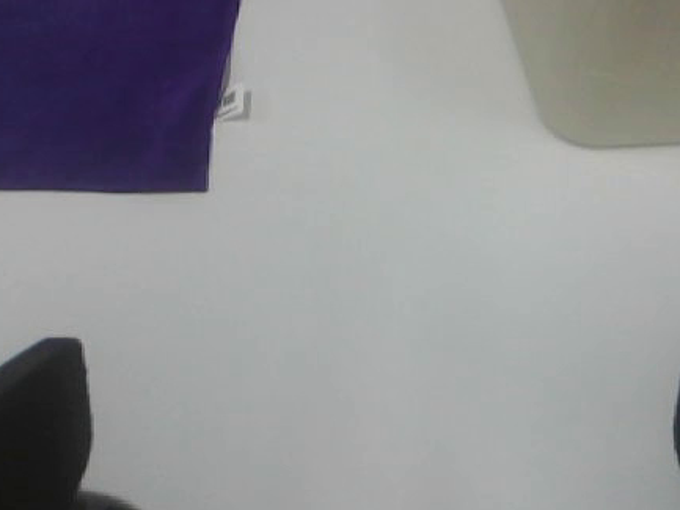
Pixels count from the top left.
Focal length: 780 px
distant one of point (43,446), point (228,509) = point (228,509)
